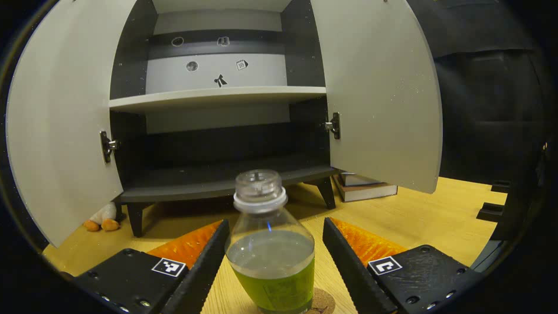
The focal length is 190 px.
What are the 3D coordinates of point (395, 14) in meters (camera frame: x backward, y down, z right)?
(-0.162, -0.236, 0.178)

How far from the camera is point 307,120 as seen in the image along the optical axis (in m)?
0.506

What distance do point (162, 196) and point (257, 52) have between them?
0.581 m

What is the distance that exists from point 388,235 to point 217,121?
0.579 meters

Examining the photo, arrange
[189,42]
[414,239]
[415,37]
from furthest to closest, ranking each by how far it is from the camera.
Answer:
[189,42]
[414,239]
[415,37]

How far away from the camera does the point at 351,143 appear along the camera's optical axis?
0.348 m

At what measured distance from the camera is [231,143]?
607 mm

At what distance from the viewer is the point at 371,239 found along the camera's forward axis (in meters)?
0.107

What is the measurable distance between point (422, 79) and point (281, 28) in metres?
0.611

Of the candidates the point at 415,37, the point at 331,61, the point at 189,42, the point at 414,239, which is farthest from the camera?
the point at 189,42

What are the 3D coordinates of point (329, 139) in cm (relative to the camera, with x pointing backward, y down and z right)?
(-41.5, -4.3, 11.3)

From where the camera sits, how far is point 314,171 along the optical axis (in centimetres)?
40.4

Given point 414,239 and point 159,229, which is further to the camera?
point 159,229

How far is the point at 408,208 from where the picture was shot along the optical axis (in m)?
0.384

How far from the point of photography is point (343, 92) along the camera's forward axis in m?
0.339

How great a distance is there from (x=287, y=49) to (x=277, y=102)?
0.238 m

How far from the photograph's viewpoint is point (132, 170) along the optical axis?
360 millimetres

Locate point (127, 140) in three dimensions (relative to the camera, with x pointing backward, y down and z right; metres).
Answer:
(-0.340, -0.032, -0.352)

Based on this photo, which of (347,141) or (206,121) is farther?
(206,121)

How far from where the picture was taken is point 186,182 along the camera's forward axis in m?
0.388

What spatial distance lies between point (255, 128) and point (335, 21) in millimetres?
439

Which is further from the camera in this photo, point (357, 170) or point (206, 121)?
point (206, 121)

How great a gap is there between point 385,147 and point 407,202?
274 mm
